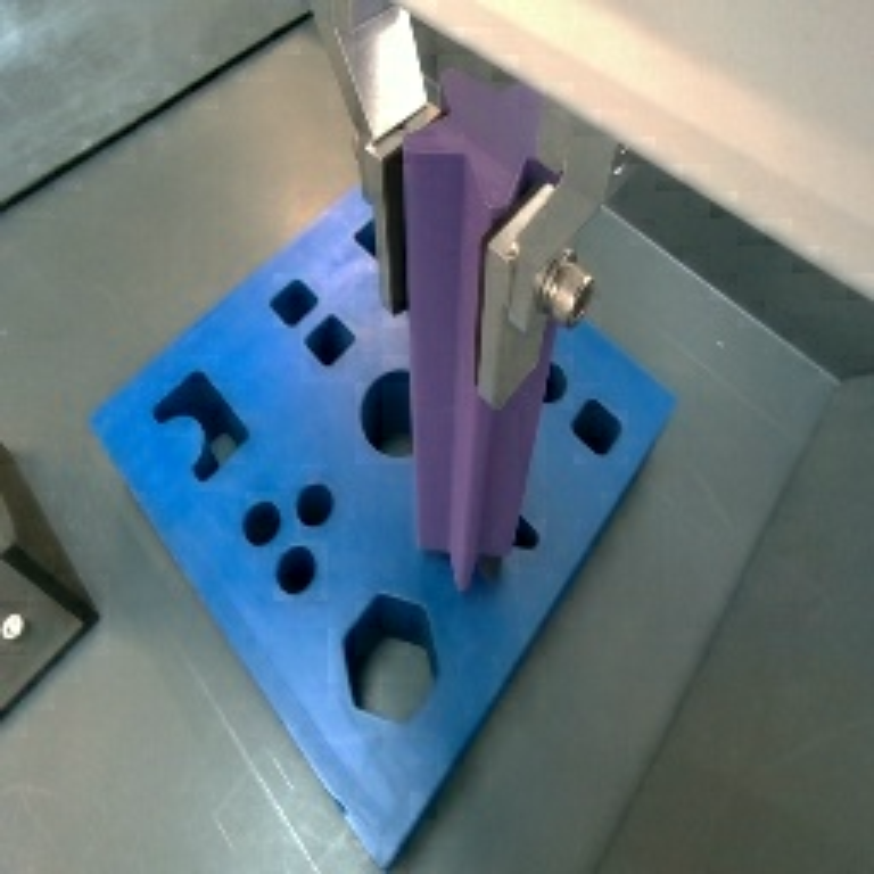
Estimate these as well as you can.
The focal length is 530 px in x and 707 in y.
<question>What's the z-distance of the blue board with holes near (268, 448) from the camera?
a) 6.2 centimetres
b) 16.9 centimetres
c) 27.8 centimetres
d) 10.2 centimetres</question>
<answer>c</answer>
